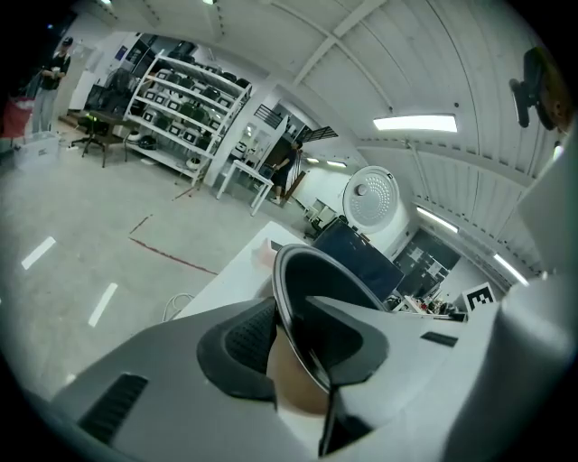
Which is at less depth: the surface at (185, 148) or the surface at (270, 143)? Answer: the surface at (185, 148)
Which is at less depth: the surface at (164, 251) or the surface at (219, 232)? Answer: the surface at (164, 251)
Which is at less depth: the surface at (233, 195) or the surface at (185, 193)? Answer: the surface at (185, 193)
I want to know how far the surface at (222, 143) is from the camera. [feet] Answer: 7.2ft
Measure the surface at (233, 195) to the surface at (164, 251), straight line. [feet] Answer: 7.3ft
